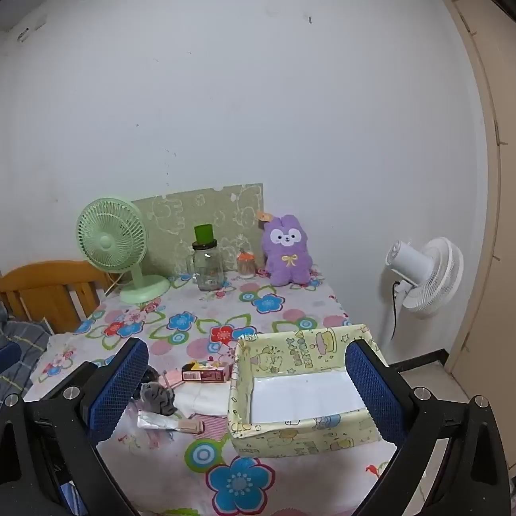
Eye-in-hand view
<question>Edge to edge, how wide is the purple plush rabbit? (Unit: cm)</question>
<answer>12.5 cm</answer>
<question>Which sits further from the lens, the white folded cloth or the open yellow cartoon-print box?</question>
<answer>the white folded cloth</answer>
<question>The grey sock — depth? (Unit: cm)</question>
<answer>30.7 cm</answer>
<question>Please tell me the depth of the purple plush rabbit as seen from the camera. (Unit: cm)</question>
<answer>68.2 cm</answer>
